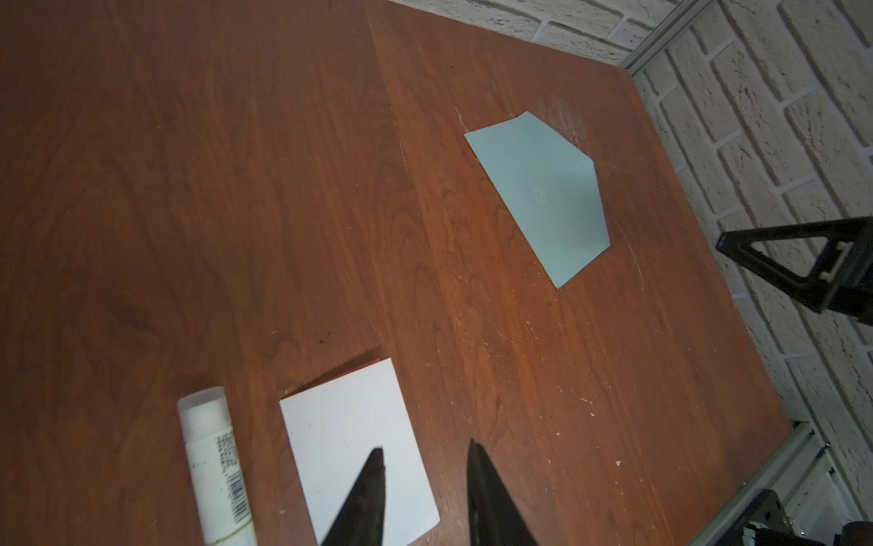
Question: If the wrist camera rolled 180 degrees about its lens axis, on which side of the light blue-grey envelope located at <541, 173> would the small white glue stick located at <204, 416> appear, left or right?
Answer: right

Question: After rotating the frame by 180°, which direction from the small white glue stick located at <204, 416>, right or left, would you look to find the light blue-grey envelope located at <541, 173>?
Answer: left

Question: If this scene were split into depth-ordered layers for compositing, would the layer for the small white glue stick located at <204, 416> sit below the layer for the light blue-grey envelope located at <541, 173>?
Answer: no

